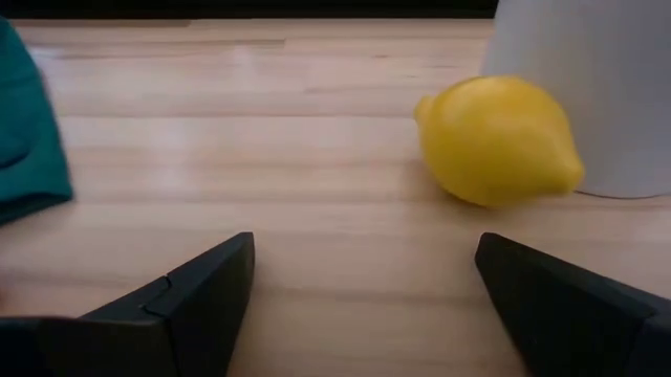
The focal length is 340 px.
<question>Where would you grab the lemon, its left or right side, to pull it in toward the middle of the image?
A. left B. right</question>
<answer>A</answer>
<question>Would the part of the teal cloth at (36, 187) be in the half of this photo touching the neighbouring image if the neighbour went on the left?
A. no B. yes</question>
<answer>B</answer>
<question>With the gripper at the image centre, which of its sides is more likely to bump the teal cloth at (36, 187), right or left?
A. left B. right</question>
<answer>A</answer>
<question>To push the lemon aside, should the gripper travel along the left or right part of the frame?
A. left B. right</question>
<answer>B</answer>
